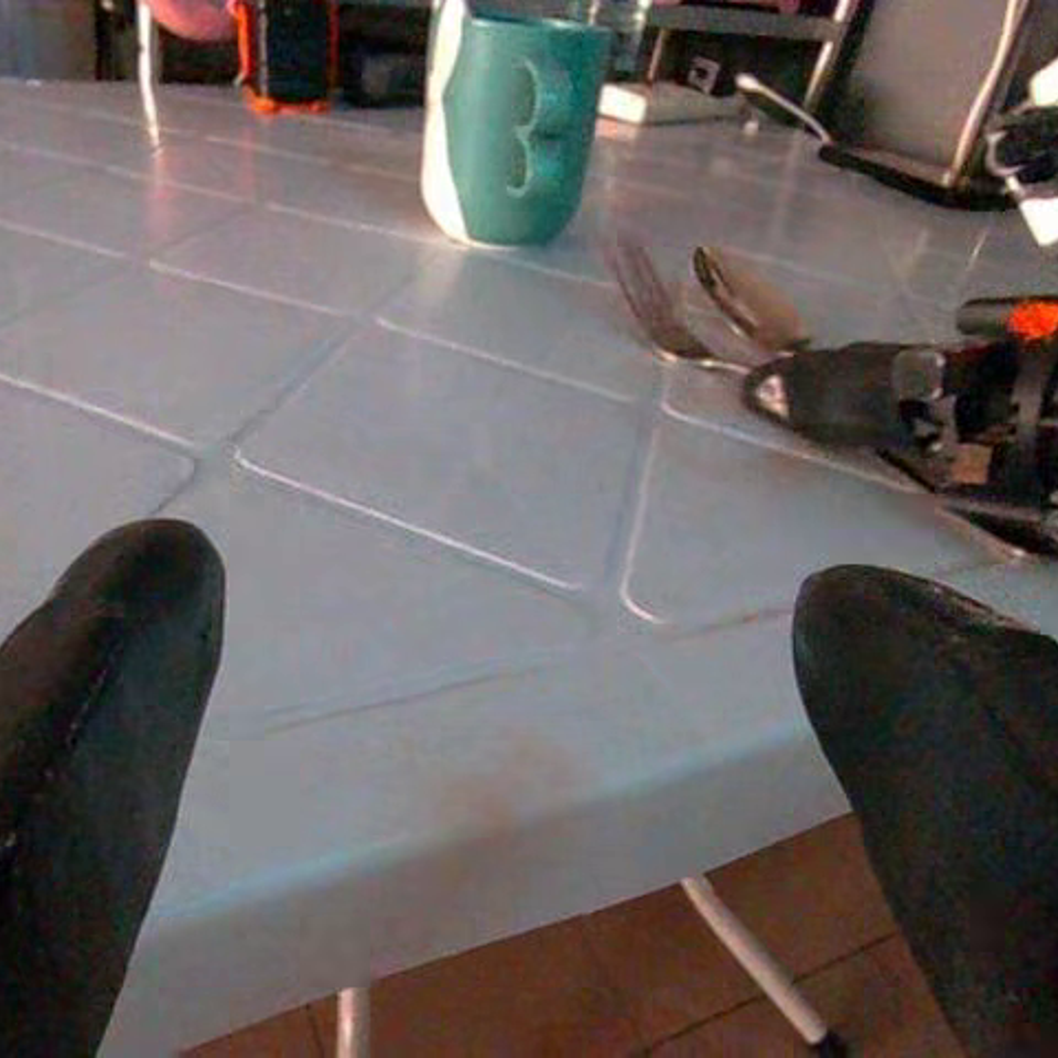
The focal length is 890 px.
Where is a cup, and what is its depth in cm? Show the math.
Pixel: (512, 82)
Opposite edges: (426, 115), (591, 142)
Size in the image = √((591 - 426)² + (142 - 115)²) = 167 px
Actual size ≈ 7.3 cm
Depth = focal length × actual size / size in the image = 890 × 7.3 / 167 = 38.9 cm
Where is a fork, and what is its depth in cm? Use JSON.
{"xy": [629, 263], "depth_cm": 41.0}
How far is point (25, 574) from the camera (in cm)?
18.5
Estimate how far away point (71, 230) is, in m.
0.382
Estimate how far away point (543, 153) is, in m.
0.380
